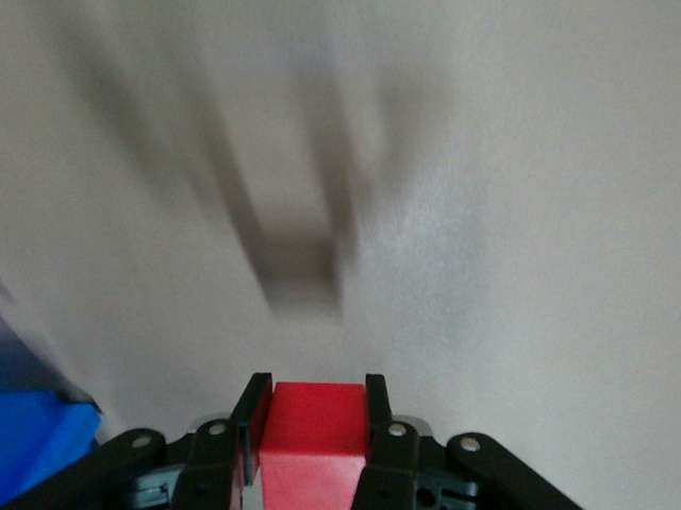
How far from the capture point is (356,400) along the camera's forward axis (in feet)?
0.449

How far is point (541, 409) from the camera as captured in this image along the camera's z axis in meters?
0.225

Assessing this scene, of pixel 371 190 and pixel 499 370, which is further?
pixel 499 370

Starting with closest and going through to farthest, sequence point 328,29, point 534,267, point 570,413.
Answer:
point 328,29 → point 534,267 → point 570,413

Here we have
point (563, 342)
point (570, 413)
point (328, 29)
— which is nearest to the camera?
point (328, 29)

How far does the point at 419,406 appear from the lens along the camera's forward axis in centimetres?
23.2

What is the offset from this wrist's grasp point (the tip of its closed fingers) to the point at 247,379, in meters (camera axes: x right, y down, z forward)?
(-0.042, 0.003, 0.060)

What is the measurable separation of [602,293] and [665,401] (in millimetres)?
87

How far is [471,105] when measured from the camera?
14.5 centimetres

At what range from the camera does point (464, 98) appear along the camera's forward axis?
0.144 m

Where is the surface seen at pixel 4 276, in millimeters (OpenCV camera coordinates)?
(-158, 8, 190)

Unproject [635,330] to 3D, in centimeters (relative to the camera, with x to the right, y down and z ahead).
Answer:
(13.8, 3.4, 19.3)

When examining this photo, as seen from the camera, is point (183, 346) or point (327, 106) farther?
point (183, 346)

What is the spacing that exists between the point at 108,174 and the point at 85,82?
35 millimetres

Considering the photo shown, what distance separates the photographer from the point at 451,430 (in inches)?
9.49

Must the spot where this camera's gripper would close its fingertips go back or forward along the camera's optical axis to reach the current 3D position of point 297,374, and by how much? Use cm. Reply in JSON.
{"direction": "forward", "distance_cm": 5.7}

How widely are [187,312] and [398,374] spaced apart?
0.112 meters

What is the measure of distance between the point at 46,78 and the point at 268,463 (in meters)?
0.153

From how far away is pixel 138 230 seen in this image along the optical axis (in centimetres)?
17.8

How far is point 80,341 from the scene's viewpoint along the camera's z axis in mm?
210

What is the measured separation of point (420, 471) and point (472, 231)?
3.90 inches

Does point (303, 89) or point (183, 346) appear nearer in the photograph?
point (303, 89)

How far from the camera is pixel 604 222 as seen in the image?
16.6 centimetres

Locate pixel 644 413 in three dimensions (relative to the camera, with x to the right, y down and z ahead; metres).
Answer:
(0.164, 0.084, 0.223)

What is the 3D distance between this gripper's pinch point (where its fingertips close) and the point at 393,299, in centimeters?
6.1

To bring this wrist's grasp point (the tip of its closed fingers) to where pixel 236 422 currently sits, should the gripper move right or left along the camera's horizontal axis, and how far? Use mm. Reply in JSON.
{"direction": "left", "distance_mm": 22}

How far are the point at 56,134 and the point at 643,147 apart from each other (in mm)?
220
